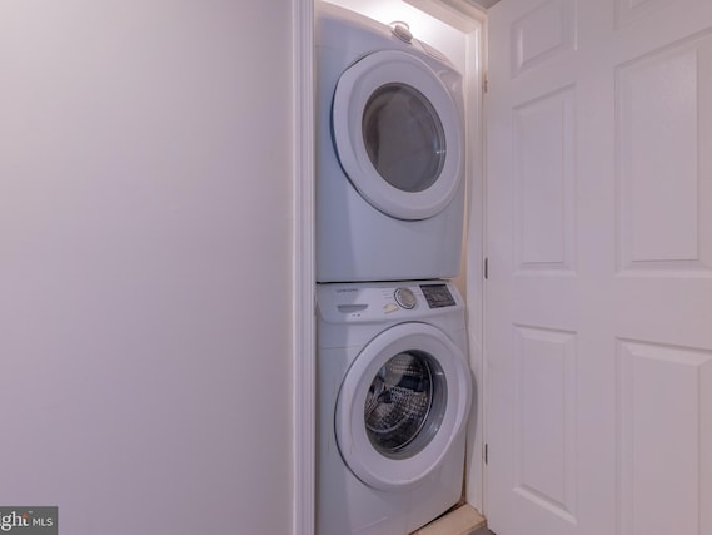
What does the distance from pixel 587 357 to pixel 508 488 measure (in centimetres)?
60

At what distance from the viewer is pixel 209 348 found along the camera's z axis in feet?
3.17

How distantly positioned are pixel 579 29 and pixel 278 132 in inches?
38.2

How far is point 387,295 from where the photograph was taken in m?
1.33

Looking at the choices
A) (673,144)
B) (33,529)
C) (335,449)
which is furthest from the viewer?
(335,449)

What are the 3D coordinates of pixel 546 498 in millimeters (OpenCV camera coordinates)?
(628, 759, 1260)

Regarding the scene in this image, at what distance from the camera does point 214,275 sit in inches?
38.0

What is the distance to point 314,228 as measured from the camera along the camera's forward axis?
1.11 meters

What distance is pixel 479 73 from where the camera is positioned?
152 cm

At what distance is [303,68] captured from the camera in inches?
42.4

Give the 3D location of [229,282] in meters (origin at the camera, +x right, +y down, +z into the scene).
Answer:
(-0.31, 0.04, 0.99)

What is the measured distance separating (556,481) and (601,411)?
1.00ft

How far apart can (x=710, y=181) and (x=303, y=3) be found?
1.13m

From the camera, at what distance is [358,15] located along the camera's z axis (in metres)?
1.29

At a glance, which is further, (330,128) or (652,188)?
(330,128)

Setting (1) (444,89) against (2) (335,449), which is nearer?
(2) (335,449)

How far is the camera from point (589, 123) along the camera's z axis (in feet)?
3.72

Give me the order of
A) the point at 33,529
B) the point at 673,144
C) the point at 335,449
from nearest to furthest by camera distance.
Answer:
the point at 33,529
the point at 673,144
the point at 335,449

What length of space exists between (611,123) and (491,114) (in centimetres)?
47

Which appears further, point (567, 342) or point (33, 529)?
point (567, 342)

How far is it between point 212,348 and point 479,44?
1.48 m

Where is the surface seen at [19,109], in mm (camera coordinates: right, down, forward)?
(-639, -300, 769)

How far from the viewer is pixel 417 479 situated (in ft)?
4.32
